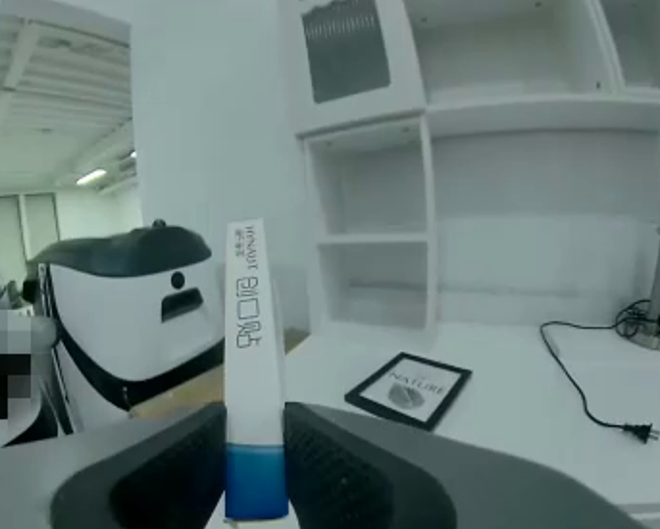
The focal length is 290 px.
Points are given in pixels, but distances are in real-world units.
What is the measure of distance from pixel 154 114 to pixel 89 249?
38.35 inches

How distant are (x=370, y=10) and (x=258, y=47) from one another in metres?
0.578

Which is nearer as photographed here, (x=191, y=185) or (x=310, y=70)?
(x=310, y=70)

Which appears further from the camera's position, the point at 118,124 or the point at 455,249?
the point at 118,124

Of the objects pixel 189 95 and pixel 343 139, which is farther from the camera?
pixel 189 95

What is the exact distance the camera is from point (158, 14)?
1.063 meters

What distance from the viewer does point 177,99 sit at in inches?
43.81

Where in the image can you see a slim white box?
(253, 320)

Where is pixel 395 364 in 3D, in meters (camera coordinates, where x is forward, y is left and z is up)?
(0.579, -0.136, -0.199)

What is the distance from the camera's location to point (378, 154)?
830mm

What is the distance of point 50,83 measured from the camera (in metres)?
1.575

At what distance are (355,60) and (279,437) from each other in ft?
2.301

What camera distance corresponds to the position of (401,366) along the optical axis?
569mm

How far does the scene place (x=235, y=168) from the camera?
41.59 inches

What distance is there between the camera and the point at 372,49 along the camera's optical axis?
55.4cm

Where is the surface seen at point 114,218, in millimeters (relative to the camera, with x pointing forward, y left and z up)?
(4537, 4098, 915)

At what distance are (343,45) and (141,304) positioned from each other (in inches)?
32.05

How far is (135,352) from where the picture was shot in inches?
24.97
